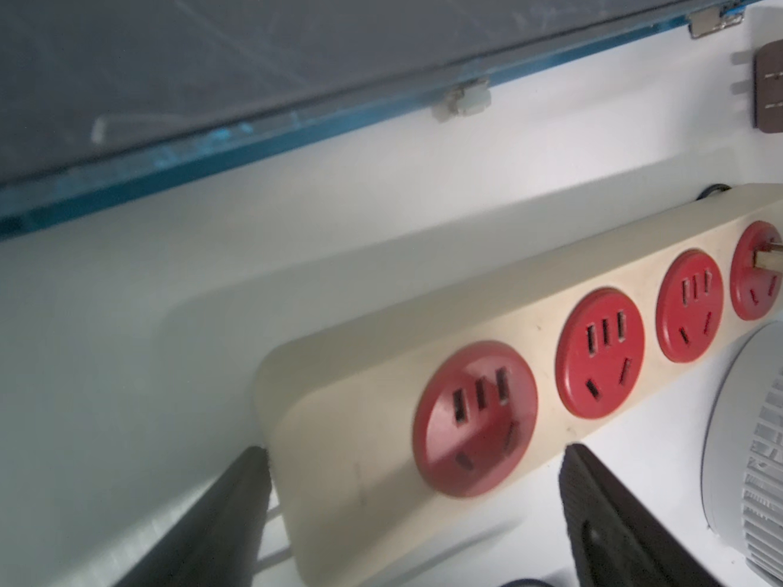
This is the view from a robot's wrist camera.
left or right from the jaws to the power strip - left
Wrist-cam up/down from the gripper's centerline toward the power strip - up
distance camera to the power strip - 8.5 cm
